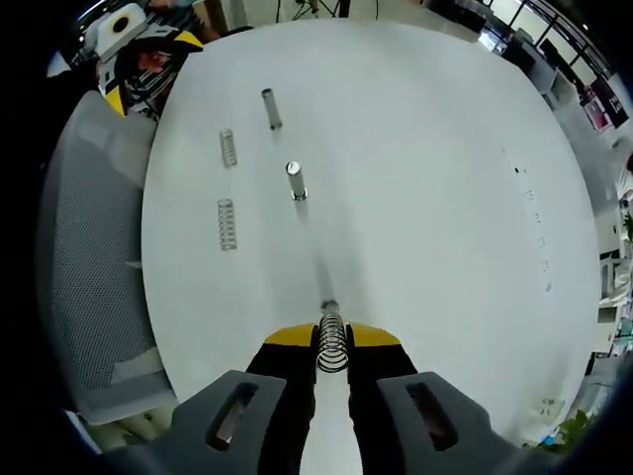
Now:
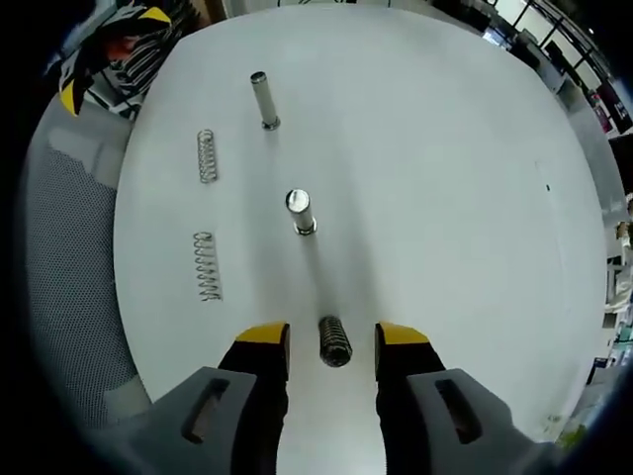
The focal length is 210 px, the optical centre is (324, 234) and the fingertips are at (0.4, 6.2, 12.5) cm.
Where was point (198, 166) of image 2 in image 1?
[221, 154]
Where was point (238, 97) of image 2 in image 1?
[250, 103]
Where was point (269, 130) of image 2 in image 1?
[274, 130]
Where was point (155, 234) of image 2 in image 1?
[183, 204]
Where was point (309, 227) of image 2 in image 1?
[302, 193]
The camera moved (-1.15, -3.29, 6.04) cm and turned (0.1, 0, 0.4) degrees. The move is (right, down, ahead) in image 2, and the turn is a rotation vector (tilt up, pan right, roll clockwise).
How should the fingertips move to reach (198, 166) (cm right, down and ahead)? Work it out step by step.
In image 1: (221, 154)
Lens distortion: too large to triangulate
Estimated depth ≈ 16.0 cm
Right of the camera ≈ -11.6 cm
Down from the camera ≈ -6.2 cm
Offset = (right, down, depth) − fingertips = (-11.6, -6.2, 16.0) − (0.4, 6.2, 12.5) = (-12.0, -12.4, 3.5) cm
Between the fingers? no
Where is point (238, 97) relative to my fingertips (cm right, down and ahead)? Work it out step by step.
In image 1: (250, 103)
Lens distortion: too large to triangulate
Estimated depth ≈ 17.6 cm
Right of the camera ≈ -9.2 cm
Down from the camera ≈ -14.7 cm
Offset = (right, down, depth) − fingertips = (-9.2, -14.7, 17.6) − (0.4, 6.2, 12.5) = (-9.6, -20.9, 5.1) cm
Between the fingers? no
